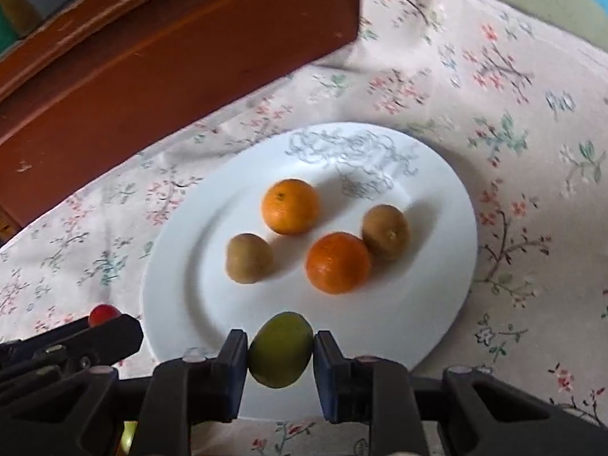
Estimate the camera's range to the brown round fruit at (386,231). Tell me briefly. Close to 21.0 centimetres.
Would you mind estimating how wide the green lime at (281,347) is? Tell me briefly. Best guess: 1.9 centimetres.
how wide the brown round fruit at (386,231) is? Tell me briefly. Just about 2.5 centimetres.
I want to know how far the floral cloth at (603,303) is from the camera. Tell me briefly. About 16.0 centimetres.
